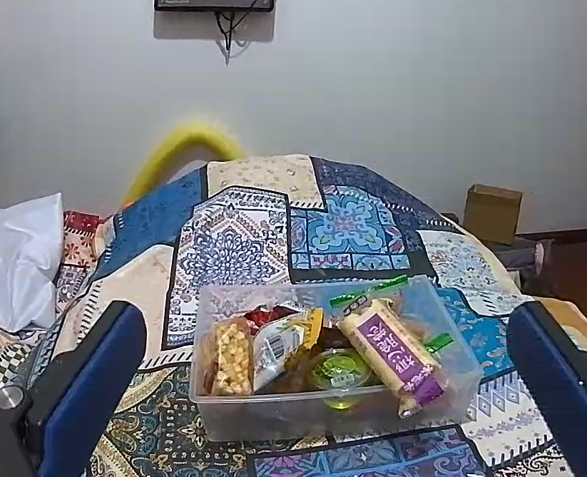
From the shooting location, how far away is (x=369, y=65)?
1.471 m

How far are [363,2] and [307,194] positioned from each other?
0.969m

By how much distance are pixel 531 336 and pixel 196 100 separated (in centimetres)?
151.6

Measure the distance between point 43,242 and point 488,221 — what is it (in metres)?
1.404

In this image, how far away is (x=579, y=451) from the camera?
0.073m

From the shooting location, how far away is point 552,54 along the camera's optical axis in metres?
1.501

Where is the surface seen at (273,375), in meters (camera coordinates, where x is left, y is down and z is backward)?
(0.018, 0.115, -0.356)

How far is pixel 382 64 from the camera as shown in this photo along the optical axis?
1472 mm

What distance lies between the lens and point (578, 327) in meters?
0.531

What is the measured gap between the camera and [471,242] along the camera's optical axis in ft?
2.507

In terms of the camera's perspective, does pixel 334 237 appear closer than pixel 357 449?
No

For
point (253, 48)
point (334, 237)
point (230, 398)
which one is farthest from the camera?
point (253, 48)

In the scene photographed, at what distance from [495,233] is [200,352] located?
1375mm

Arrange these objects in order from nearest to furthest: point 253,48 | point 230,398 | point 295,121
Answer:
1. point 230,398
2. point 253,48
3. point 295,121

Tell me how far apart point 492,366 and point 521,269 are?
114.8 cm

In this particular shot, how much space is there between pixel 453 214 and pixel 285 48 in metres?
0.982

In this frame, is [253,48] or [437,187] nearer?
[253,48]

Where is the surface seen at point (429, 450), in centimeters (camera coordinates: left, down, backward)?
(-12.2, 20.3, -36.4)

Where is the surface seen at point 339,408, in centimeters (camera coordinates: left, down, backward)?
(-3.7, 15.0, -36.3)

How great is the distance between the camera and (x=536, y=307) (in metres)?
0.104

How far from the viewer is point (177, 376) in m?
0.445

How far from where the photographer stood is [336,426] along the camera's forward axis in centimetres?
38.0

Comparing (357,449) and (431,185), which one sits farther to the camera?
(431,185)
